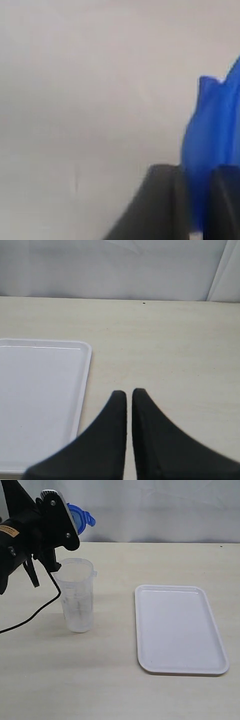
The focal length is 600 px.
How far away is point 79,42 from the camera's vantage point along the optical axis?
42.2 centimetres

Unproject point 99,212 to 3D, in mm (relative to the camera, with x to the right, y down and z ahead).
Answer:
(-14, 65, 445)

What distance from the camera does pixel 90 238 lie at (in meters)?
0.448

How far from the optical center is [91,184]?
441 mm

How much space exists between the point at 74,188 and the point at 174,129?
0.267 feet

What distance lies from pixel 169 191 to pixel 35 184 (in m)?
0.345

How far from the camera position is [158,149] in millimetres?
436

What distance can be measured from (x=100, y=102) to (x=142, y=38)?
0.053 m

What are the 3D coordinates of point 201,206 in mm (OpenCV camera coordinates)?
(14, 14, 102)

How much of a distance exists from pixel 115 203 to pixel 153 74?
9.7 cm

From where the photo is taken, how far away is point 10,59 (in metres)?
0.423

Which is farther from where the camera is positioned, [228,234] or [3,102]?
[3,102]

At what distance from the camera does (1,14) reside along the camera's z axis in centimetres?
41.8

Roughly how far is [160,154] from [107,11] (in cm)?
10.8

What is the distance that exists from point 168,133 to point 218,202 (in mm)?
335

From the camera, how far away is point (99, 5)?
0.418 metres

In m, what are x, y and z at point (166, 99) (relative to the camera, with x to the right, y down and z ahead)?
(0.033, -0.015, 0.430)

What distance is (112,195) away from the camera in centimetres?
44.3

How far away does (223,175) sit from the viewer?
11.0 centimetres
